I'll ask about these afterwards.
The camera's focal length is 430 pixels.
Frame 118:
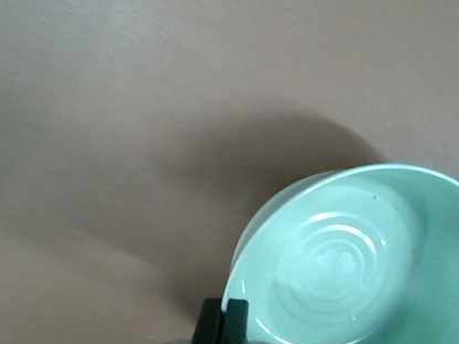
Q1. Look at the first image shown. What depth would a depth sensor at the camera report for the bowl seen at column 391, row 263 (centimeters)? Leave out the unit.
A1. 19.8

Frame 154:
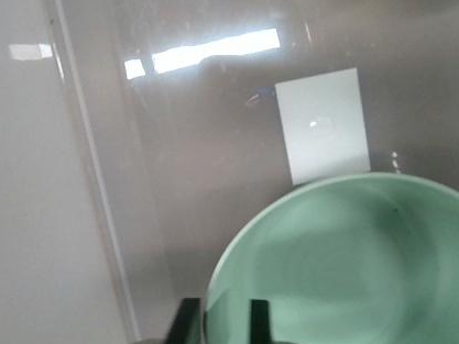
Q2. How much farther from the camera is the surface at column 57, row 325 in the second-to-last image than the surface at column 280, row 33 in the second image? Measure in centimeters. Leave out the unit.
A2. 3.0

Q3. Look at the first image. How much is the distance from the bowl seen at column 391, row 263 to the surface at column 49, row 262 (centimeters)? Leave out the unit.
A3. 16.2

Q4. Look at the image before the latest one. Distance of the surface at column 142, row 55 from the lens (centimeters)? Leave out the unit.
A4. 18.8

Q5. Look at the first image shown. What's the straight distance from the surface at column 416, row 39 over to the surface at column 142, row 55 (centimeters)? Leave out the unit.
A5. 12.2

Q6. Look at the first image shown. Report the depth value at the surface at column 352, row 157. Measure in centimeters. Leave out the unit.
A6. 19.7

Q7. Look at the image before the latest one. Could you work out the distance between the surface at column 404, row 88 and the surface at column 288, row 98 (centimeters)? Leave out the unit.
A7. 5.4

